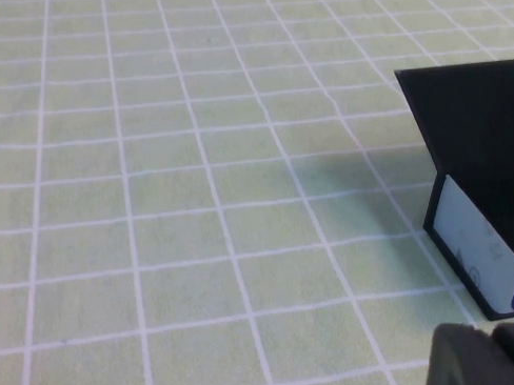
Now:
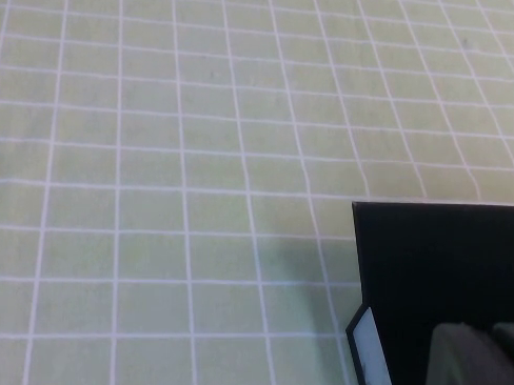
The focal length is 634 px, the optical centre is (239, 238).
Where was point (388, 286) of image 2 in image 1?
[465, 137]
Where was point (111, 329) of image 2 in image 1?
[131, 264]
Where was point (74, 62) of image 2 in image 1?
[59, 50]
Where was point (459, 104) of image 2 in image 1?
[483, 27]
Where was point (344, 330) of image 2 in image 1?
[422, 227]
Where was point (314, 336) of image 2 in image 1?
[385, 237]
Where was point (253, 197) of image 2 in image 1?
[277, 127]
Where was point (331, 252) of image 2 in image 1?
[382, 162]
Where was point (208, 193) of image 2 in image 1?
[224, 130]
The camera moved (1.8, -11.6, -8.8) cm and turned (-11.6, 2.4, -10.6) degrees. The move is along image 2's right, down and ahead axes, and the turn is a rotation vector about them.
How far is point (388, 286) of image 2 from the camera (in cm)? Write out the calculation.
In image 1: (465, 137)
Lens distortion: small
Without the rotation = (465, 137) rotated by (11.6, -2.4, 10.6) degrees = (473, 46)
Shift in y = 46 − 286 = -240 px
Pixels from centre = 46 − 238 = -192 px
Depth = (focal length × move down − pixels from centre × move ahead) ÷ shift = (634 × (-11.6) − (-192) × (-8.8)) ÷ (-240) = (-7354.4 − 1689.6) ÷ (-240) = -9044 ÷ (-240) = 37.7 cm
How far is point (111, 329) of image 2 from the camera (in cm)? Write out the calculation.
In image 1: (131, 264)
Lens distortion: small
Without the rotation = (131, 264) rotated by (11.6, -2.4, 10.6) degrees = (111, 112)
Shift in y = 112 − 329 = -217 px
Pixels from centre = 112 − 238 = -126 px
Depth = (focal length × move down − pixels from centre × move ahead) ÷ shift = (634 × (-11.6) − (-126) × (-8.8)) ÷ (-217) = (-7354.4 − 1108.8) ÷ (-217) = -8463.2 ÷ (-217) = 39.0 cm
